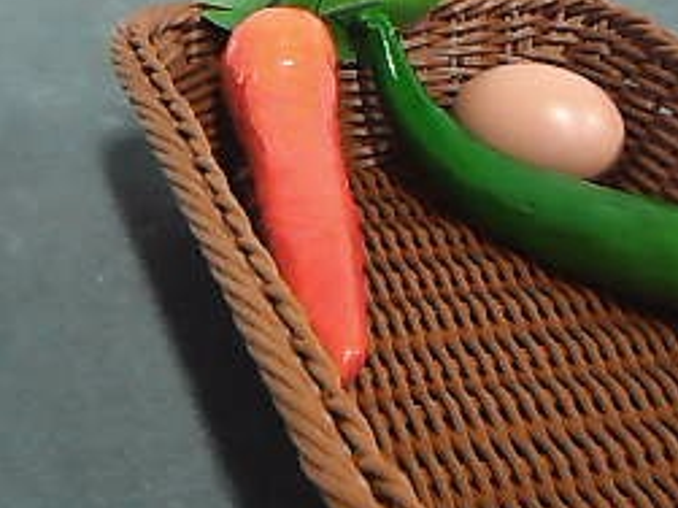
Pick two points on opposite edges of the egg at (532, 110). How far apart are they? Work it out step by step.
Real span ≈ 5.7 cm
Edge pixels: (465, 85), (622, 144)
Span in the image = √((622 − 465)² + (144 − 85)²) = 168 px
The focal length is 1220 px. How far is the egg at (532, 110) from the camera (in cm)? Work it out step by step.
Depth = focal length × real span ÷ span in the image = 1220 × 5.7 ÷ 168 = 41.4 cm
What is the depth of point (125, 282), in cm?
40.0
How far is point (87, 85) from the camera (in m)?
0.532
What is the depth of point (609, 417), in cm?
33.2
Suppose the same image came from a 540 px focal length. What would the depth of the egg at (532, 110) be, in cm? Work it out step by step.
Depth = focal length × real span ÷ span in the image = 540 × 5.7 ÷ 168 = 18.3 cm
